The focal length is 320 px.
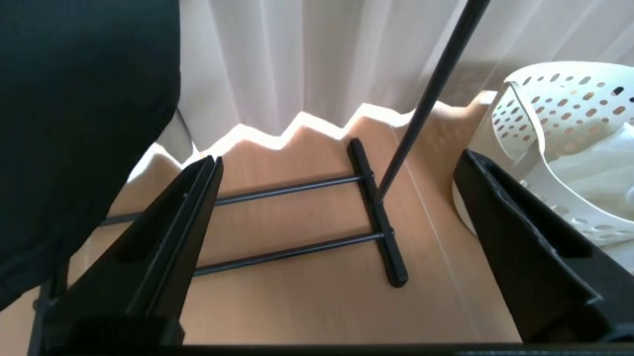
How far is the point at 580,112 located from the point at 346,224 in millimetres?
588

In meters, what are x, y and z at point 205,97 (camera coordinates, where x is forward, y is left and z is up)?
(0.688, 0.231, 0.173)

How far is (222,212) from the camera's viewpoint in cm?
83.2

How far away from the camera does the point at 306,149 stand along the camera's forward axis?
94.1cm

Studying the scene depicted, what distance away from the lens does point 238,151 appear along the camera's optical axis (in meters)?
0.928

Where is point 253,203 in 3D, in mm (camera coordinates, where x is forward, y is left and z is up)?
(848, 159, -66)

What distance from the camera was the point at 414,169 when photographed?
0.925 m

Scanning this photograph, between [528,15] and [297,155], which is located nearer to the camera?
[528,15]

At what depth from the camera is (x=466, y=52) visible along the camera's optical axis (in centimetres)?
71.7

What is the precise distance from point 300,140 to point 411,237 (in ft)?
1.355

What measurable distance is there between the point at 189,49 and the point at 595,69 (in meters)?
0.799

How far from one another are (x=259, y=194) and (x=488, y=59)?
25.32 inches

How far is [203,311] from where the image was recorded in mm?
710

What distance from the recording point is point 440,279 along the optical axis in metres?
0.748

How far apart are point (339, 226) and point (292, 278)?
6.75 inches

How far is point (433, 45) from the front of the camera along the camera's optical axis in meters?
0.728

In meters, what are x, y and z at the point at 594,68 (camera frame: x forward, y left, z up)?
(0.644, -0.566, 0.221)

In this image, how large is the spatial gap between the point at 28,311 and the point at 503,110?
3.568 feet

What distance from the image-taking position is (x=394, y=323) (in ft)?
2.277
